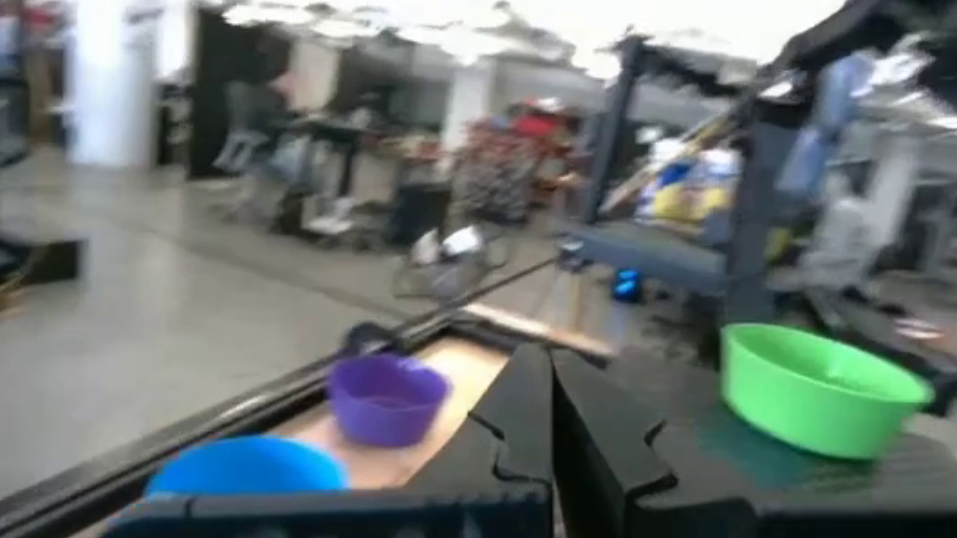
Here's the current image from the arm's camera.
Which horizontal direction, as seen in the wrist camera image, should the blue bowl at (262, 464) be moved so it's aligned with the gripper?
right
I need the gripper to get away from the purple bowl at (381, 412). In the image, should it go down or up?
up
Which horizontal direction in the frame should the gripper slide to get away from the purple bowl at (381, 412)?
right
